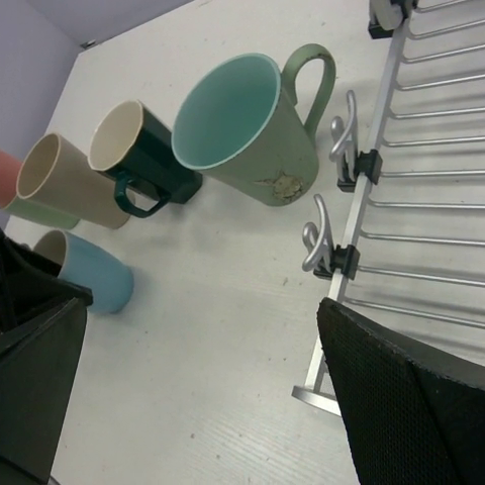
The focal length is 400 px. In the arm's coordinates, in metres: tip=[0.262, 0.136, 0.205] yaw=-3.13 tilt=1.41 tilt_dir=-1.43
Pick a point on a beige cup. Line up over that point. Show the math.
Beige cup: at (57, 179)
Spot straight below the gripper: (370, 372)
Offset right in the picture ≈ -0.255 m
Offset up in the picture ≈ 0.219 m
Picture right, in the arm's axes = (cos(yaw), sin(yaw)) = (cos(-3.13), sin(-3.13)) = (-1.000, -0.012)
Picture up, in the arm's axes = (-sin(yaw), cos(yaw)) = (0.012, -1.000)
Move = offset right × picture right + offset up × picture up = -0.255 × (-1.000, -0.012) + 0.219 × (0.012, -1.000) = (0.258, -0.216) m
Target = tip + move = (0.262, 0.136) + (0.258, -0.216) = (0.520, -0.080) m
Length of the move = √(0.258² + (-0.216)²) = 0.336 m
Lined up to begin with (within 0.02 m)? 0.336 ≥ 0.02, so no
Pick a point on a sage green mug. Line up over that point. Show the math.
Sage green mug: at (240, 133)
Spot straight below the gripper: (370, 372)
Offset right in the picture ≈ -0.062 m
Offset up in the picture ≈ 0.224 m
Picture right, in the arm's axes = (cos(yaw), sin(yaw)) = (cos(-3.13), sin(-3.13)) = (-1.000, -0.012)
Picture up, in the arm's axes = (-sin(yaw), cos(yaw)) = (0.012, -1.000)
Move = offset right × picture right + offset up × picture up = -0.062 × (-1.000, -0.012) + 0.224 × (0.012, -1.000) = (0.065, -0.223) m
Target = tip + move = (0.262, 0.136) + (0.065, -0.223) = (0.327, -0.087) m
Length of the move = √(0.065² + (-0.223)²) = 0.232 m
Lined up to begin with (within 0.02 m)? 0.232 ≥ 0.02, so no
